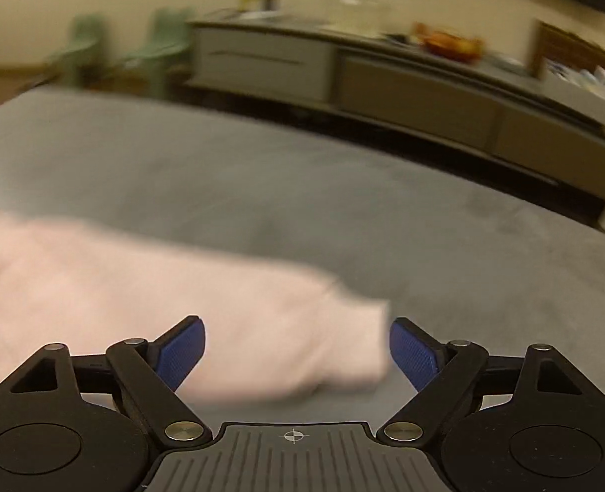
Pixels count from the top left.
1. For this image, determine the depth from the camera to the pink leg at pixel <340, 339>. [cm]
approx. 24.6 cm
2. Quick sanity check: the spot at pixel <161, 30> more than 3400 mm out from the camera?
no
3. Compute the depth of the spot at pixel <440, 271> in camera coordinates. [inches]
approx. 12.0 in
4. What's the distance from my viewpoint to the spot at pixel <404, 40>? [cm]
approx. 114.6 cm
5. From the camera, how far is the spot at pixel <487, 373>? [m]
approx. 0.080 m
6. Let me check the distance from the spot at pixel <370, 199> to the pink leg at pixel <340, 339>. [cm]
approx. 17.4 cm
